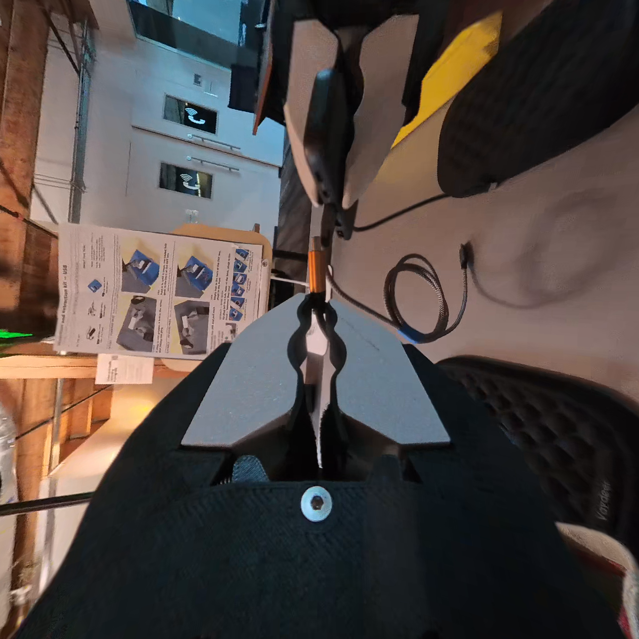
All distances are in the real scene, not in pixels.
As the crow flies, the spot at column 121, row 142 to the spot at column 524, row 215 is 18.6 ft.
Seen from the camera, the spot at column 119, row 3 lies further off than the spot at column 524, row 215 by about 11.3 ft.
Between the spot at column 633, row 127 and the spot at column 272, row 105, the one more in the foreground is the spot at column 633, row 127.
